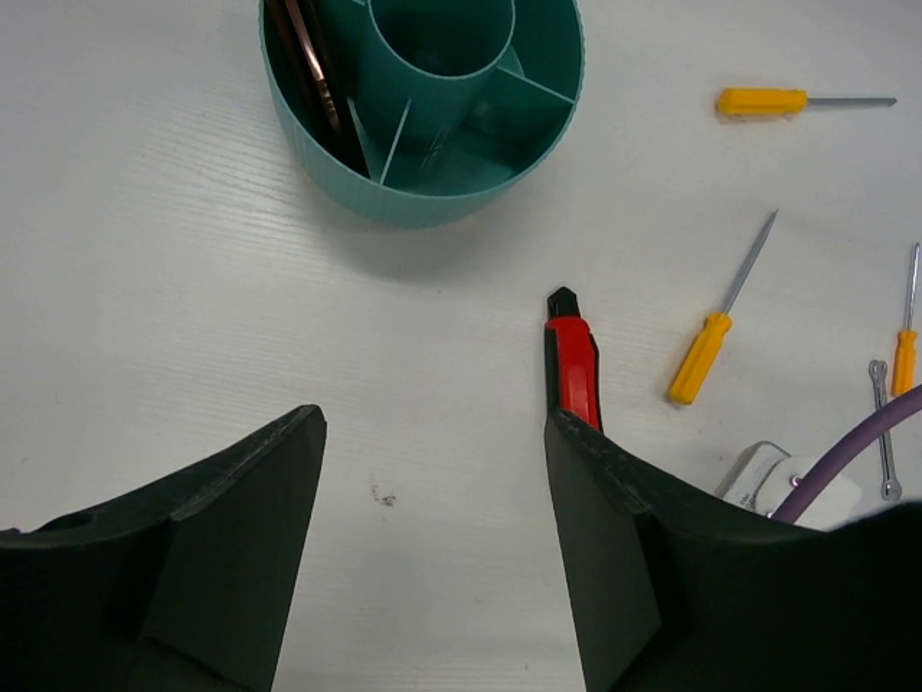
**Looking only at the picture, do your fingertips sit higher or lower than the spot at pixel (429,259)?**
Lower.

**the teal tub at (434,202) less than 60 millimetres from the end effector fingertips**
No.

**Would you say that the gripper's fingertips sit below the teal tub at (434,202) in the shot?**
Yes.

